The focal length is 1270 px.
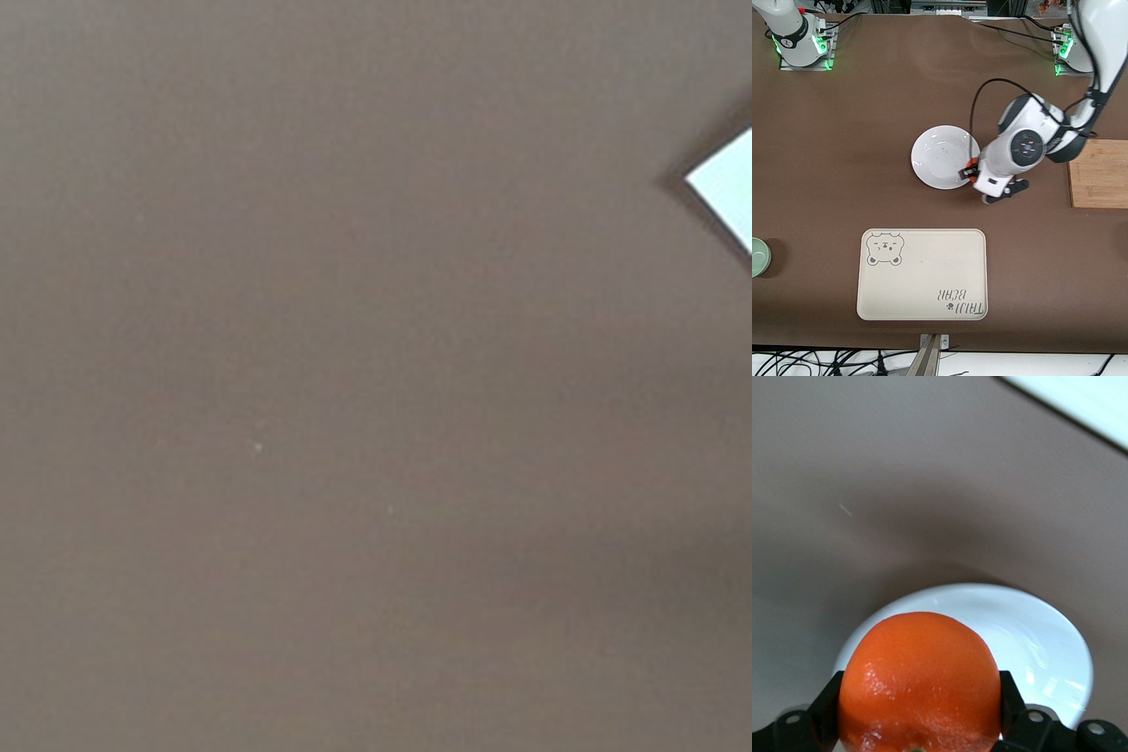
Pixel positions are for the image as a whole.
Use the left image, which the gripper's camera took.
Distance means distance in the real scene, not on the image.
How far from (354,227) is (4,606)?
22.4 cm

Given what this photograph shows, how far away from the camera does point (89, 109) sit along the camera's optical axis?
501mm

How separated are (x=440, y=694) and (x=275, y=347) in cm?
17.3

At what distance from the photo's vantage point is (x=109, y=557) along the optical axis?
1.785 ft

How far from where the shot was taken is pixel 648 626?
0.56 metres

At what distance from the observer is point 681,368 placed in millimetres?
531

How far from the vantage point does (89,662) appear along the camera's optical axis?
1.821ft

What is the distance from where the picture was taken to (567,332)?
526 millimetres

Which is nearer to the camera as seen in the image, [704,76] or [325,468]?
[704,76]

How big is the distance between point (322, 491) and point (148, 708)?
0.13m

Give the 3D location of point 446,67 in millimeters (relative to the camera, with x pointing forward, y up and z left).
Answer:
(501, 122, -28)

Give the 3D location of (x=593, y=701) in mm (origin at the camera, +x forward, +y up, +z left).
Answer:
(566, -146, -97)

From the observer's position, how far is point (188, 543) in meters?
0.54

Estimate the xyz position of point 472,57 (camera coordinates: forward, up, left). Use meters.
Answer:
(0.500, 0.125, -0.038)

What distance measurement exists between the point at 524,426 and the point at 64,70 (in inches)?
9.30

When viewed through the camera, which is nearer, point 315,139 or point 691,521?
point 315,139

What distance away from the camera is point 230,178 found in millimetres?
509

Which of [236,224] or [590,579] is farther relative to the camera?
[590,579]

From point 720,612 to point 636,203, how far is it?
0.18 m

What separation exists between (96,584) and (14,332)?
115mm

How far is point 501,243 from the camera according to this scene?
51.7 cm
